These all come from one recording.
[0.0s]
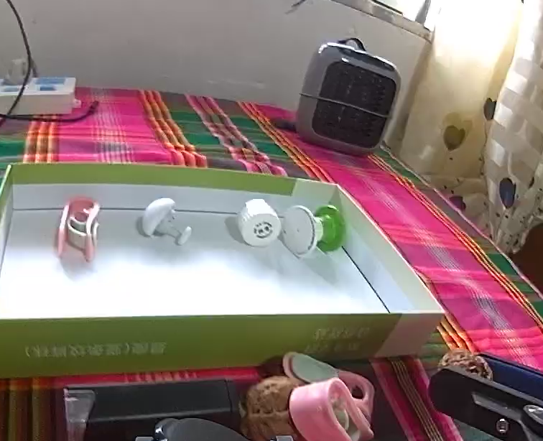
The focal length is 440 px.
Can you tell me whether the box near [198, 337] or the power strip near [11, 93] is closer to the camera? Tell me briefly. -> That would be the box.
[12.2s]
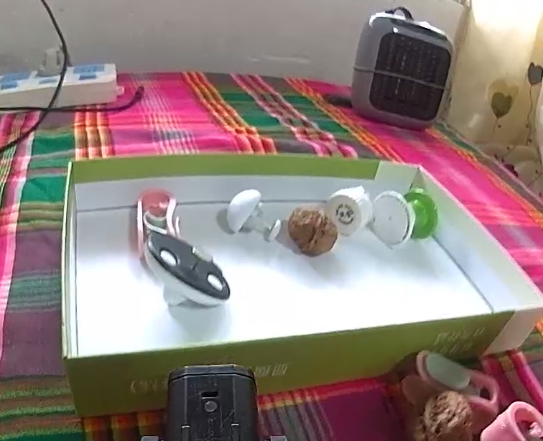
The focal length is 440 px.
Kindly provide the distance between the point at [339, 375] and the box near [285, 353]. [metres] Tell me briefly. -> The distance is about 0.036 m.
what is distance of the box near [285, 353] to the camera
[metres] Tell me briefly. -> The camera is 0.154 m from the box near [285, 353].
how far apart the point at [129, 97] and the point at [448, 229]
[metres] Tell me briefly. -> ~0.341 m
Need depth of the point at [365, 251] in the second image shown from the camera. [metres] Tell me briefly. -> Roughly 0.272 m.
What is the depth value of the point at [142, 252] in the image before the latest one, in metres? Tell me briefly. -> Approximately 0.260 m.
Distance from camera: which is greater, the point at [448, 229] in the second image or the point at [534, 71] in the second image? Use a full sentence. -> The point at [534, 71] in the second image is the farther one.
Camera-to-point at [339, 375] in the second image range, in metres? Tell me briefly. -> I'd estimate 0.175 m.
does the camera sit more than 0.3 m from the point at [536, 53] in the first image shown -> yes
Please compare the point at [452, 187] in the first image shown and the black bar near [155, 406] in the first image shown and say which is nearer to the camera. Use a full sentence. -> The black bar near [155, 406] in the first image shown is closest.
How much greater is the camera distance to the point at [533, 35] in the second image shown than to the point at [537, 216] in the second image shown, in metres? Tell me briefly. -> That's about 0.231 m.
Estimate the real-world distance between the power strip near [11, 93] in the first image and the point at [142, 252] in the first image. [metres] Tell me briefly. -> About 0.295 m.
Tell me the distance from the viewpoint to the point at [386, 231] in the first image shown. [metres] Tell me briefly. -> Estimated at 0.395 m.
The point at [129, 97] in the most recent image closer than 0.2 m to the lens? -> no
